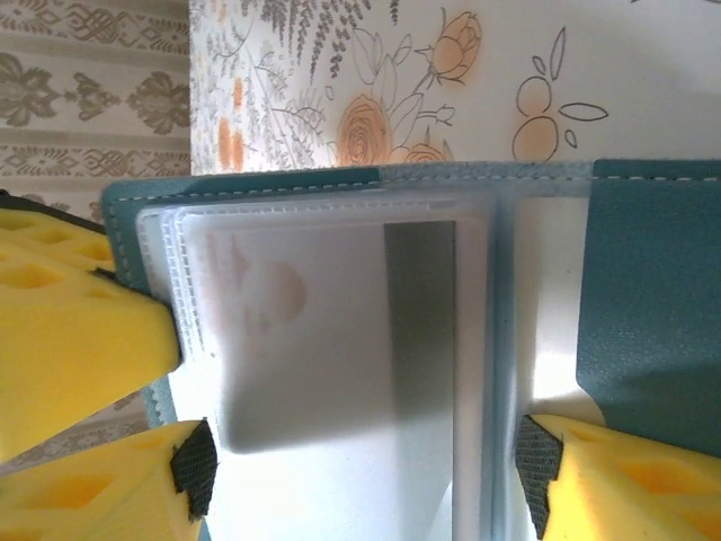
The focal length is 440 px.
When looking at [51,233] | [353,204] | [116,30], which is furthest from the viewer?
[116,30]

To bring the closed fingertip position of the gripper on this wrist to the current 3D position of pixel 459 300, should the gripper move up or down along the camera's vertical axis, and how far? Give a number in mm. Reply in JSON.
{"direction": "up", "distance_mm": 30}

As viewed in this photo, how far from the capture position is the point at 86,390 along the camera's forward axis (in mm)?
87

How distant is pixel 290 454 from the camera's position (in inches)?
3.87

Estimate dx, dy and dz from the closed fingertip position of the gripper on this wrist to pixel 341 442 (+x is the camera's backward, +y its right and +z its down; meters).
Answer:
(-0.004, -0.006, 0.002)

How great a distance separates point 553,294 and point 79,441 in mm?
755

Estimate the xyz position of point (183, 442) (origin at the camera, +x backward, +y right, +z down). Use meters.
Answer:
(-0.079, -0.033, 0.031)

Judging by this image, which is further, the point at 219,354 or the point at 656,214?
the point at 219,354

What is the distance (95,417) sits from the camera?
63.7cm

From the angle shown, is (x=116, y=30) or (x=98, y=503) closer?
(x=98, y=503)

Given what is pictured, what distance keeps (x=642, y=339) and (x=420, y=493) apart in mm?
59

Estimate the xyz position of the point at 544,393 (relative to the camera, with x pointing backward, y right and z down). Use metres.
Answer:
(-0.091, 0.038, 0.026)

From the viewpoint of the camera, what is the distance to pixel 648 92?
0.079m

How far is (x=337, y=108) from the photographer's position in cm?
18.1

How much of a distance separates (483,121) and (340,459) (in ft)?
0.296

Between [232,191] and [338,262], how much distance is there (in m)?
0.025

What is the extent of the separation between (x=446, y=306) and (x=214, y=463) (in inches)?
2.35

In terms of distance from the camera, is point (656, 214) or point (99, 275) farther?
point (99, 275)

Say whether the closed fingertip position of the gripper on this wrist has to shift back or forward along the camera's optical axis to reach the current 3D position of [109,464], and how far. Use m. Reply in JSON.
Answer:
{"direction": "back", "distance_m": 0.022}

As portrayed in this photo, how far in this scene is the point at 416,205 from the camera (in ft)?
0.264

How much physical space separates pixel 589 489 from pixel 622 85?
0.072 m

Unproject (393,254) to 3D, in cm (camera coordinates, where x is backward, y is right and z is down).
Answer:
(-8.4, 0.6, -0.3)

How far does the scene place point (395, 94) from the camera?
145 mm

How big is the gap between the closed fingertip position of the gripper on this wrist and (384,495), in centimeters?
1.9

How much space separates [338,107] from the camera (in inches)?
7.10

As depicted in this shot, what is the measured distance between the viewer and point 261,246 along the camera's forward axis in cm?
8.4

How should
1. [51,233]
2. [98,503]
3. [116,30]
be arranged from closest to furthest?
[98,503] → [51,233] → [116,30]
